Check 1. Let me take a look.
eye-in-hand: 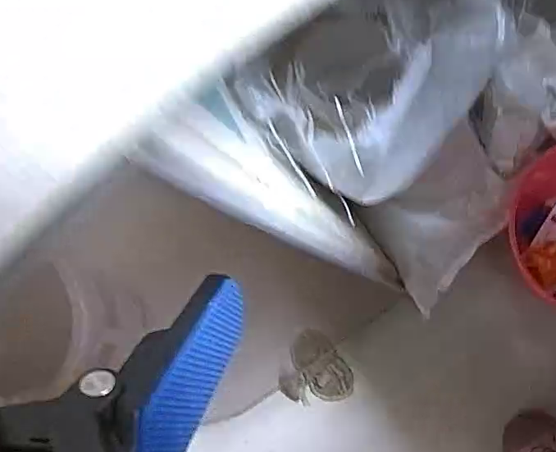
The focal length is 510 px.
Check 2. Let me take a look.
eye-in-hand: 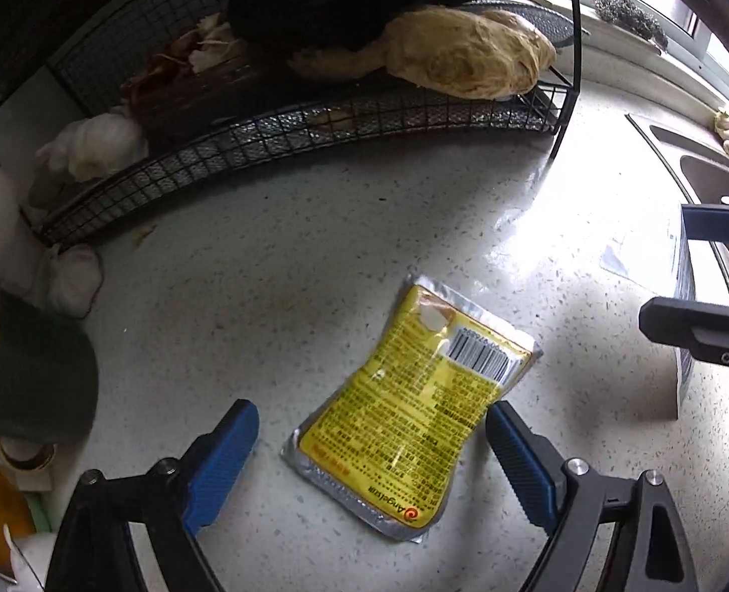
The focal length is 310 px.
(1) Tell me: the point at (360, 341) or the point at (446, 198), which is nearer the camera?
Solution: The point at (360, 341) is the nearer one.
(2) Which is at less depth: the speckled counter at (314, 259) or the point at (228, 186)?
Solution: Looks like the speckled counter at (314, 259).
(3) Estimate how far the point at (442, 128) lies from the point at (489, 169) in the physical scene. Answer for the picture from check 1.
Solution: Best guess: 30.0 cm.
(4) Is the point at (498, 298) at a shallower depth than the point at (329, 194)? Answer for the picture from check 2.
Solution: yes
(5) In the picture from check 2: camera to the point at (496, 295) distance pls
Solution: Approximately 12.2 cm.
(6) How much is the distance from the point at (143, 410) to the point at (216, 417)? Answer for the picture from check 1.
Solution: 88.1 cm
